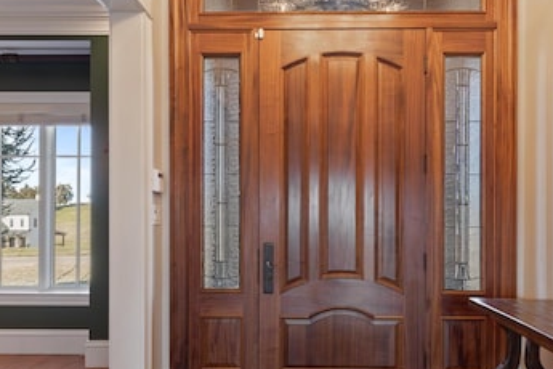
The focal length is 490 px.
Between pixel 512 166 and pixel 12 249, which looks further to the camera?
pixel 12 249

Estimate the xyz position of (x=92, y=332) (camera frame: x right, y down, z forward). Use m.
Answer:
(-1.53, 1.26, 4.21)

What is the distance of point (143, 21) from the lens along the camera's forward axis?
3.00 meters

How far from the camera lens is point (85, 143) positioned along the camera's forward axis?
16.3 feet

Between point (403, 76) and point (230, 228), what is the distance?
1.45 m

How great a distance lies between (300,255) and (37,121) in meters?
3.18

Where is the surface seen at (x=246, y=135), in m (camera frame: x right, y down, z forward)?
(-0.18, -0.30, 3.14)

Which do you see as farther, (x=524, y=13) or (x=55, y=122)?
(x=55, y=122)

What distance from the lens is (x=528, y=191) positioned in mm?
2928

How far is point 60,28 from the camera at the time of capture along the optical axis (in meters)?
4.40

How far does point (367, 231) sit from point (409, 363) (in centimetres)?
86

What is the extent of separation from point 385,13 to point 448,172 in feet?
3.52

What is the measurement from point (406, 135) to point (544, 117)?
0.79 metres

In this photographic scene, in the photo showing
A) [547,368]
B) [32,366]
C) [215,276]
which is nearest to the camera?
[547,368]

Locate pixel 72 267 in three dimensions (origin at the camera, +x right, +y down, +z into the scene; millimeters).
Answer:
(-1949, 813, 4909)

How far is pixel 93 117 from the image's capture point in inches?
171

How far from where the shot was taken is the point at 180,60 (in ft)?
10.5

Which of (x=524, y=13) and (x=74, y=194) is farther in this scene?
(x=74, y=194)

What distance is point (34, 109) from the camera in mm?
4938

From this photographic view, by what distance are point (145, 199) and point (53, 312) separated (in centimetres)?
250

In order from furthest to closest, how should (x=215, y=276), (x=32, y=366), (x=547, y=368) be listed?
(x=32, y=366), (x=215, y=276), (x=547, y=368)

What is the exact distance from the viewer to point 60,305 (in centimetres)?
472

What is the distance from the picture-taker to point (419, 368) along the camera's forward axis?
9.68 feet
